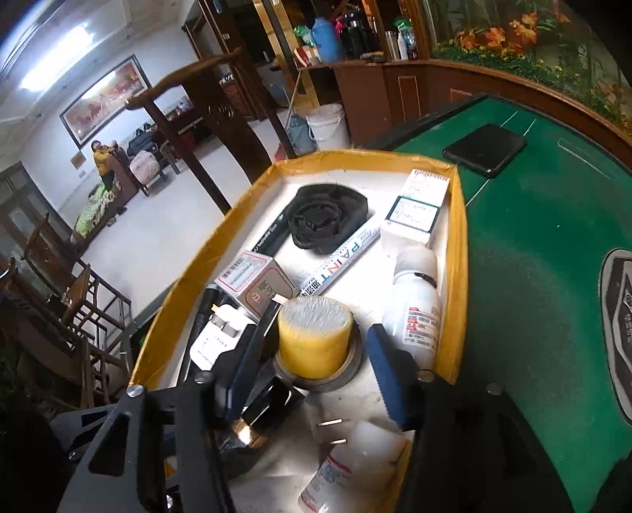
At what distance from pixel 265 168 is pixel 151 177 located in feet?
9.772

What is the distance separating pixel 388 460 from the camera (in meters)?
0.084

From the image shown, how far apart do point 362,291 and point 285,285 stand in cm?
5.5

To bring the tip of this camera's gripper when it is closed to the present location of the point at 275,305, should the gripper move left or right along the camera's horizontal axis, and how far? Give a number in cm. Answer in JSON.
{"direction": "left", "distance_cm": 2.5}

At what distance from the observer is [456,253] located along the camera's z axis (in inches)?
4.96

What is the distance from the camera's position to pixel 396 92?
104.6 centimetres

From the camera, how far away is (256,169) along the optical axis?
2.383 feet

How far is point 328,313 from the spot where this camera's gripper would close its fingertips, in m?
0.013

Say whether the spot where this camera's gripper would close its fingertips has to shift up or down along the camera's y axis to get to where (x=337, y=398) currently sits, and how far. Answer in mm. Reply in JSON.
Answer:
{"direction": "down", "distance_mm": 45}

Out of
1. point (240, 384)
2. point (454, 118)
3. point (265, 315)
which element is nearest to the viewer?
point (240, 384)

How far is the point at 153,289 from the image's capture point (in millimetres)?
1493

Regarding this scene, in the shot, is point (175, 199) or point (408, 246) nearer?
point (408, 246)

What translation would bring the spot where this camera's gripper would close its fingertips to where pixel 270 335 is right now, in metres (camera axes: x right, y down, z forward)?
(-0.027, 0.004, 0.008)

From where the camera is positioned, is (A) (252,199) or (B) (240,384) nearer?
(B) (240,384)

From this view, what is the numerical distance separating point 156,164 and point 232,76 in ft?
5.478

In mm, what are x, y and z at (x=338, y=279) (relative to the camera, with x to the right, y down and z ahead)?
(17, 11, 182)

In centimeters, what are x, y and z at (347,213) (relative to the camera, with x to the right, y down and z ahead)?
(2.5, -4.0, 18.6)

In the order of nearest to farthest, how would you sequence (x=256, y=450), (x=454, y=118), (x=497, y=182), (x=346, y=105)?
(x=256, y=450) < (x=497, y=182) < (x=454, y=118) < (x=346, y=105)

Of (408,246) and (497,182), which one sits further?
(497,182)

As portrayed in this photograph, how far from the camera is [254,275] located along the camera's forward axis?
0.479 feet

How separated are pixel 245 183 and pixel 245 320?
200.7 centimetres

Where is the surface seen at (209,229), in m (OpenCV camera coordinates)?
(-0.788, -0.267, 1.693)

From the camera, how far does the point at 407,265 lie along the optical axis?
14.3 cm

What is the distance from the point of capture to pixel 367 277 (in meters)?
0.176

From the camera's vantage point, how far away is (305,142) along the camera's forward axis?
72.28 inches

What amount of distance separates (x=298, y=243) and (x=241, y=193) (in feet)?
6.064

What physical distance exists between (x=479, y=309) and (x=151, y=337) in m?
0.242
